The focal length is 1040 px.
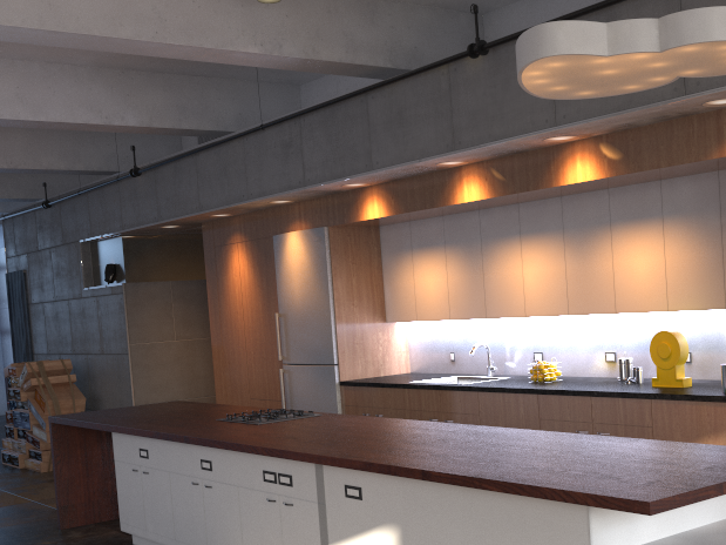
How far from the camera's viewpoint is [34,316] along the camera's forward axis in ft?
49.3

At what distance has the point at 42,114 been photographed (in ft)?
31.1

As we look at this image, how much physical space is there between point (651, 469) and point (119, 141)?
985 cm

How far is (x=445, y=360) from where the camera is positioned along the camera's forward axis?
30.9 feet

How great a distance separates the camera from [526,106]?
6550mm

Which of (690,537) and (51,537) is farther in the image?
(51,537)

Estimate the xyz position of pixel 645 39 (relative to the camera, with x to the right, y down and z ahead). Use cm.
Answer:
(112, -93, 410)

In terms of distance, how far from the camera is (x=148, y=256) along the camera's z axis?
1267 cm

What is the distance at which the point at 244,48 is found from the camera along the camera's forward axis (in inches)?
287

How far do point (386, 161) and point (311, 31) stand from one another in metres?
1.05

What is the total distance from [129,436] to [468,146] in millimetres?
3317

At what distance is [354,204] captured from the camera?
9.13 meters

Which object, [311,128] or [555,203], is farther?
[311,128]

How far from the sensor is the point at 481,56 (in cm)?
689

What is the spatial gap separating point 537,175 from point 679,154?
4.11 ft

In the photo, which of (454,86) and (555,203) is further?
(555,203)

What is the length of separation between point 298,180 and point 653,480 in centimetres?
550

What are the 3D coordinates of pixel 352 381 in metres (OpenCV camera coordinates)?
(-0.09, 0.97, 9.37)

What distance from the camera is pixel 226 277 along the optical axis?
1121 cm

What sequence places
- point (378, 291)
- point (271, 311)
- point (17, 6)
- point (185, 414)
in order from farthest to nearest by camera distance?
point (271, 311) → point (378, 291) → point (185, 414) → point (17, 6)

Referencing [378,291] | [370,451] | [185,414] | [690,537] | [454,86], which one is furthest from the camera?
[378,291]

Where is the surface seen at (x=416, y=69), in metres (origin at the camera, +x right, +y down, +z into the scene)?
(0.38, -1.39, 7.31)

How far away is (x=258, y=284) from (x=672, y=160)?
17.6 feet
